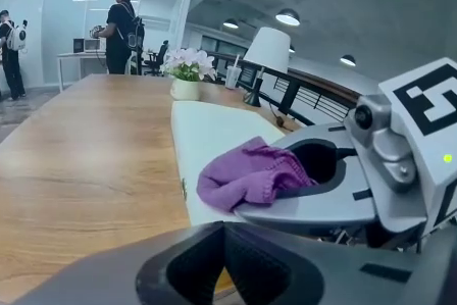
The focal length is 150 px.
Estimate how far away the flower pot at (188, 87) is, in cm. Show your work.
True size ~ 10.9 cm
Edges: (170, 89), (199, 89)
Size in the image = 199 - 170 = 29 px
Depth = focal length * true size / size in the image = 150 * 10.9 / 29 = 56.4 cm
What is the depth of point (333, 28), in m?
3.216
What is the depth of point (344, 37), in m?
3.323
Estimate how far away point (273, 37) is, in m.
0.563
